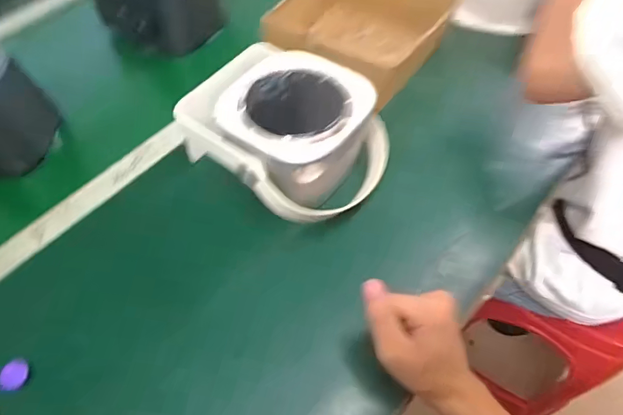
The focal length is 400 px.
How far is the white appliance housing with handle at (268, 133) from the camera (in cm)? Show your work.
Edge pixels: (181, 131), (387, 131)
True size ≈ 23.1 cm
Apparent size = 387 − 181 = 206 px
Depth = focal length × true size ÷ apparent size = 400 × 23.1 ÷ 206 = 44.9 cm
